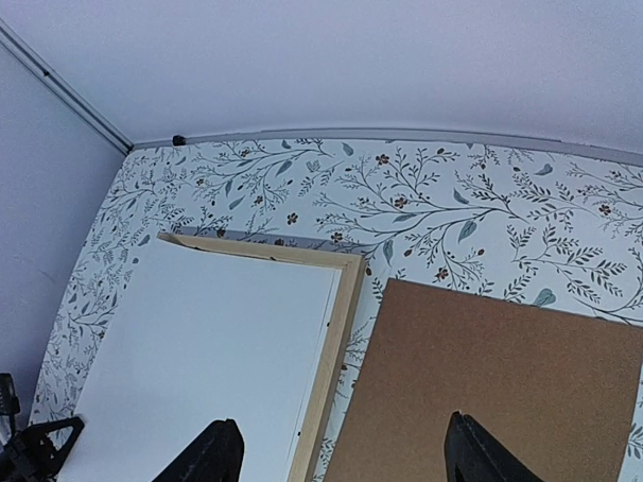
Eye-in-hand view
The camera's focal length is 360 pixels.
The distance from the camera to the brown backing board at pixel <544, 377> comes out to 31 cm.
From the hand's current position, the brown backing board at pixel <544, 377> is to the right.
